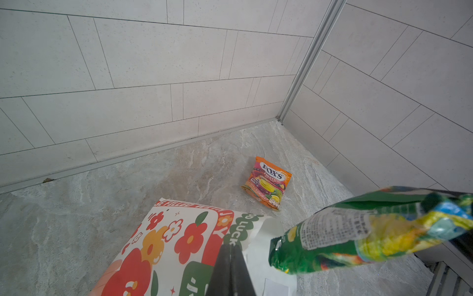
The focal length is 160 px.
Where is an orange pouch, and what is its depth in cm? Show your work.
Location: (265, 185)
Edges: (251, 175), (284, 191)
Size in pixels = √((284 - 251)² + (191 - 175)²) = 37 px
Actual size ≈ 11.6 cm
Depth = focal length × actual size / size in pixels = 160 × 11.6 / 37 = 50.2 cm
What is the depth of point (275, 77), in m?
0.666
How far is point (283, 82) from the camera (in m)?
0.713
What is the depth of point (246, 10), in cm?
43.8
